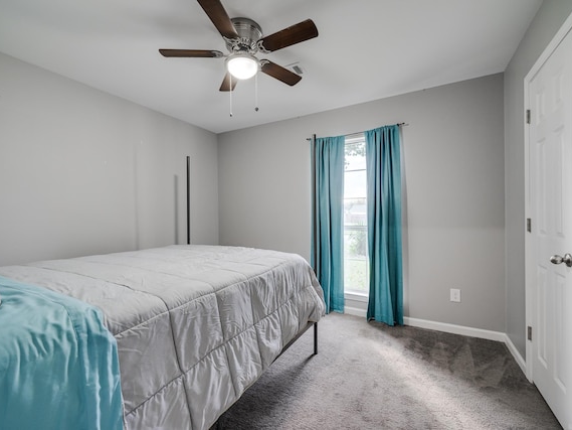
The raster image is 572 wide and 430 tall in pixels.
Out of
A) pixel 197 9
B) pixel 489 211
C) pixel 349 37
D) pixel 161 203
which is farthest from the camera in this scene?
pixel 161 203

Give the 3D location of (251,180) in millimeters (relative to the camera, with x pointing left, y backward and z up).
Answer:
(505, -4009, 498)

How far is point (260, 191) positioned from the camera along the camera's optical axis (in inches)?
155

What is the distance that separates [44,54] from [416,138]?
3452 mm

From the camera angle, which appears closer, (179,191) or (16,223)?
(16,223)

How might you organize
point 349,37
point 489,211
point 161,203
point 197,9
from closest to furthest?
point 197,9
point 349,37
point 489,211
point 161,203

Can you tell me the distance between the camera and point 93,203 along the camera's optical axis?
2.68 meters

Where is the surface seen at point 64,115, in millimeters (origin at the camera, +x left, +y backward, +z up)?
(2029, -2461, 911)

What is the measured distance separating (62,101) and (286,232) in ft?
8.97

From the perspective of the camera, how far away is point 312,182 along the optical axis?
350cm

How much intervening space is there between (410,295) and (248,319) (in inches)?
86.0

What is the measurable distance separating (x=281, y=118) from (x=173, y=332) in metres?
3.19

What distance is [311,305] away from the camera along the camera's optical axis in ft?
7.09

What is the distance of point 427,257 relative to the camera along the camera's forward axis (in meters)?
2.95

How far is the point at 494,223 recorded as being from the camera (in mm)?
2657

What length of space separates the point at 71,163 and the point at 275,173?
227 centimetres

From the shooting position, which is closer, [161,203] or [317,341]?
[317,341]

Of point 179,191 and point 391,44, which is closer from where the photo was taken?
point 391,44

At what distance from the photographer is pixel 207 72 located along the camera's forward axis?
8.09ft

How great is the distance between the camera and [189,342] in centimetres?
116

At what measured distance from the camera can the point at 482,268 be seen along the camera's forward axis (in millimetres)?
2717

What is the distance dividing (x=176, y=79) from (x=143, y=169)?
1151 mm

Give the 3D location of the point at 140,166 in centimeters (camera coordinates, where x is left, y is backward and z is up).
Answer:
(169, -314, 56)
